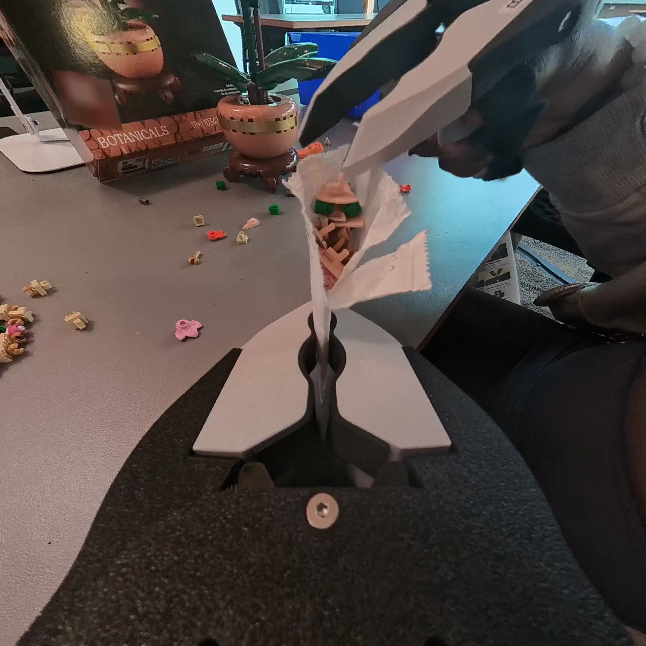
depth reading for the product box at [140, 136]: 10.8 inches.
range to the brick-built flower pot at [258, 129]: 10.0 inches.
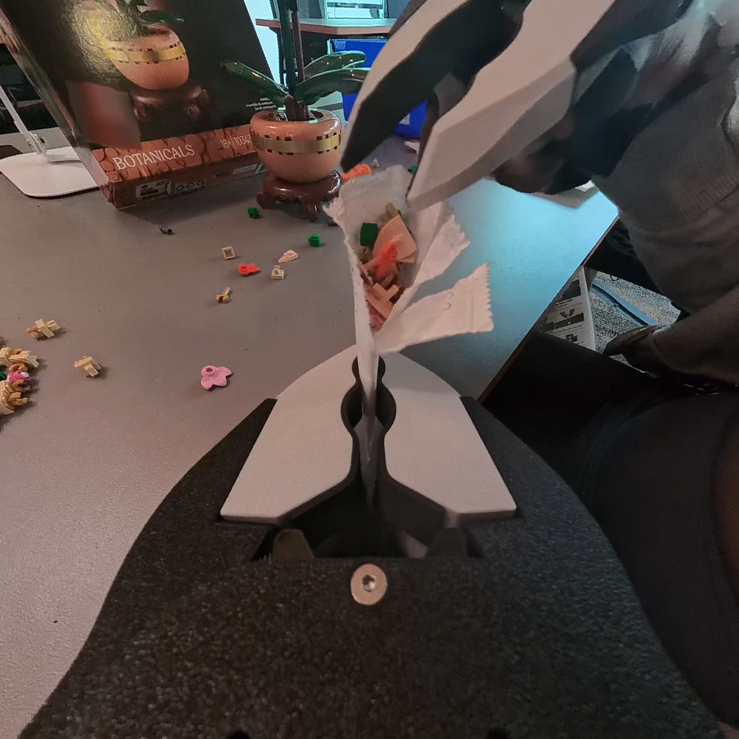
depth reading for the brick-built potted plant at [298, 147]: 10.1 inches.
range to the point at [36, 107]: 50.6 inches.
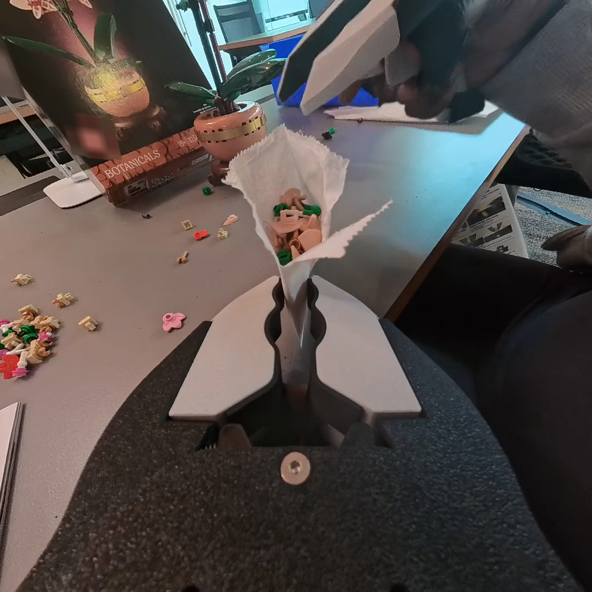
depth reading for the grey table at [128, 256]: 9.7 inches.
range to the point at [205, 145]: 11.0 inches.
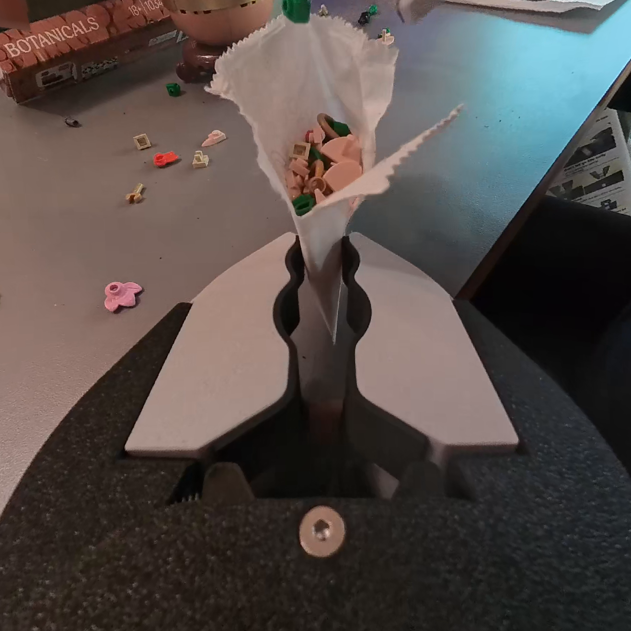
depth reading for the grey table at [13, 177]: 9.4 inches.
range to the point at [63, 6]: 10.2 inches.
